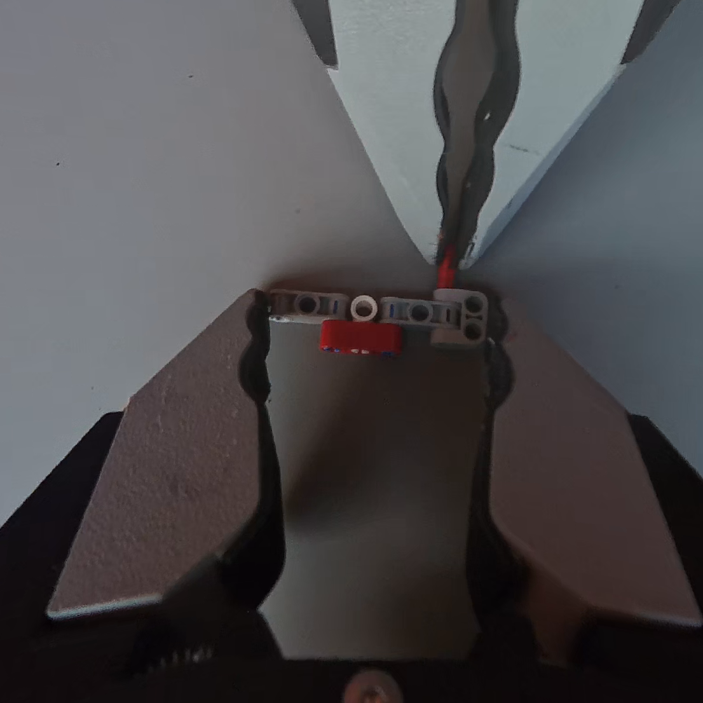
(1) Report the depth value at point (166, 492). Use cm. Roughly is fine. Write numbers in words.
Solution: eight centimetres
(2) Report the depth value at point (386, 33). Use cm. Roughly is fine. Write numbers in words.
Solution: ten centimetres
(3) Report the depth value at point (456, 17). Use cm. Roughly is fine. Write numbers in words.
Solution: ten centimetres
